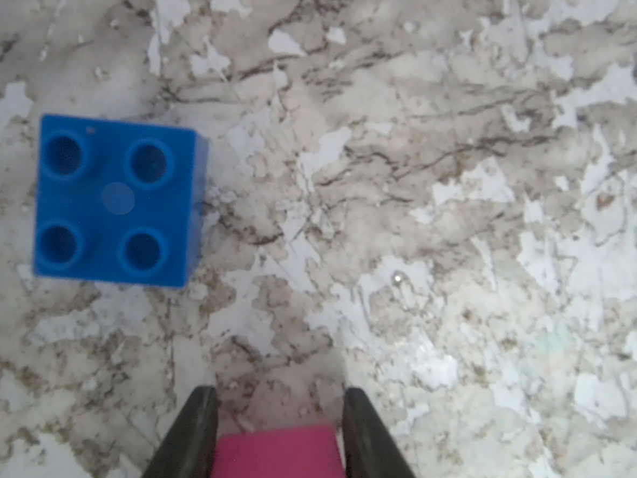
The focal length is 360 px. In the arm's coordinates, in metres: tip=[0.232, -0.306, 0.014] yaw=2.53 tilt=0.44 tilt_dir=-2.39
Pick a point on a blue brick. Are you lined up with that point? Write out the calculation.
Blue brick: pixel (121, 175)
Going straight down, the gripper lands at: (271, 392)
Offset right in the image: about -0.033 m
Offset up in the image: about 0.055 m
Image right, in the arm's axes = (cos(yaw), sin(yaw)) = (cos(2.53), sin(2.53)) = (-0.819, 0.574)
Image up, in the arm's axes = (-sin(yaw), cos(yaw)) = (-0.574, -0.819)
Move = offset right * image right + offset up * image up = -0.033 * (-0.819, 0.574) + 0.055 * (-0.574, -0.819) = (-0.005, -0.064) m
Goal = tip + move = (0.232, -0.306) + (-0.005, -0.064) = (0.227, -0.370) m
Distance to move = sqrt((-0.005)^2 + (-0.064)^2) = 0.064 m
Lined up (within 0.02 m)? 0.064 >= 0.02, so no
